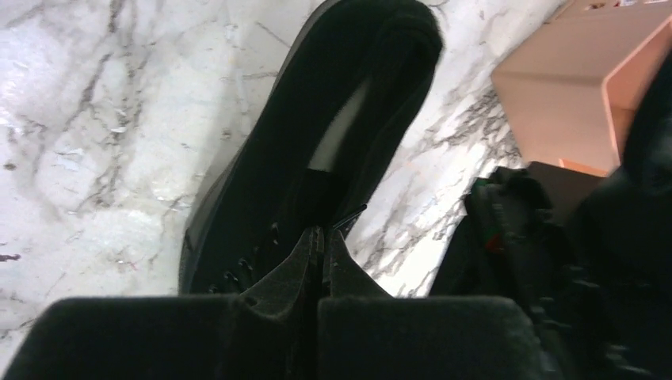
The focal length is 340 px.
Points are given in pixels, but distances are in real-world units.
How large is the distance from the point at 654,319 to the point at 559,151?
0.233 m

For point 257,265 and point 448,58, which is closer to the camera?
point 257,265

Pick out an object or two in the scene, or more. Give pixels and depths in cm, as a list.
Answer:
- shoe (270, 158): 17.2 cm

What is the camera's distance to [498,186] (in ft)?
0.399

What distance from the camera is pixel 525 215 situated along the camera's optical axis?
11.1cm

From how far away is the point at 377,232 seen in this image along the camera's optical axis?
0.949 ft

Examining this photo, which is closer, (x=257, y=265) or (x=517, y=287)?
(x=517, y=287)

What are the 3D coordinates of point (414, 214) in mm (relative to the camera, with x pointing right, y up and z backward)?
(66, -20, -298)

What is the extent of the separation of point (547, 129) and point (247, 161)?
0.234 metres

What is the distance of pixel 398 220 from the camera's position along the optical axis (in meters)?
0.294

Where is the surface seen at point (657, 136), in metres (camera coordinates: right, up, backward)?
(0.079, 0.014, -0.084)

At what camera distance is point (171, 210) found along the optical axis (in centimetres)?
21.7

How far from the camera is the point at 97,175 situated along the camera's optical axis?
0.194 metres

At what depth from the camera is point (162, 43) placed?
7.25 inches

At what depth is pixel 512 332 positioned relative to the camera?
31mm

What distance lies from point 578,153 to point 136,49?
306 millimetres

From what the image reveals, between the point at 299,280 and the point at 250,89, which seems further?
the point at 250,89
